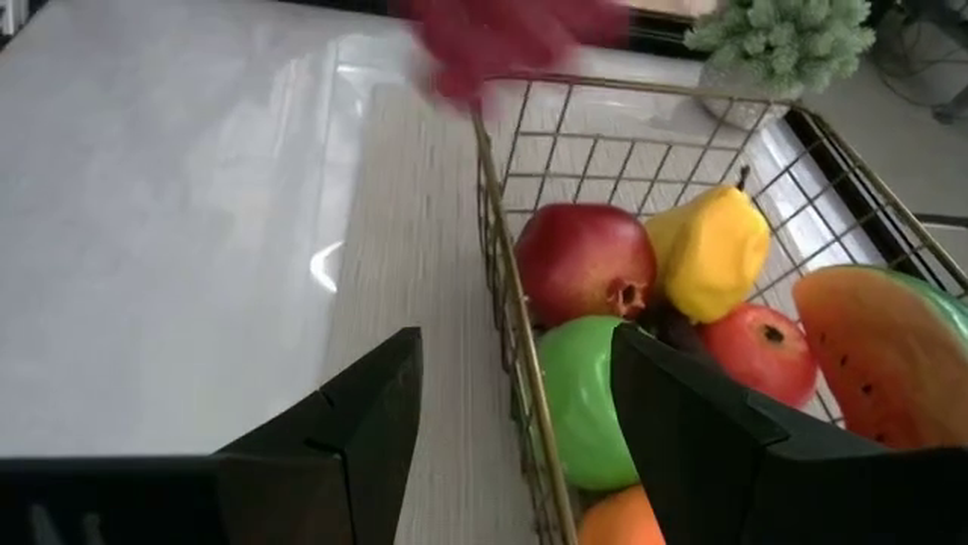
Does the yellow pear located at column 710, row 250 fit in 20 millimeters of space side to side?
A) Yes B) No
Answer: B
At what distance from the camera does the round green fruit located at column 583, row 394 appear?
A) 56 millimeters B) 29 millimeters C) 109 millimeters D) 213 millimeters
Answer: D
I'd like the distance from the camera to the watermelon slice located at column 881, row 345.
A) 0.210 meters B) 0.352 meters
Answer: A
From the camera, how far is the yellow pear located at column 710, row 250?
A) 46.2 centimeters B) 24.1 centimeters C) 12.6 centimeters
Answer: B
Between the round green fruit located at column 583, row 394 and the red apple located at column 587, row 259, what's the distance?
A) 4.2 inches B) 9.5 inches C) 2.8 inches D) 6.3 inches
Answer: C
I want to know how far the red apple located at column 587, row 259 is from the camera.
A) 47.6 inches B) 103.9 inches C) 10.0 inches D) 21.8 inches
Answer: C
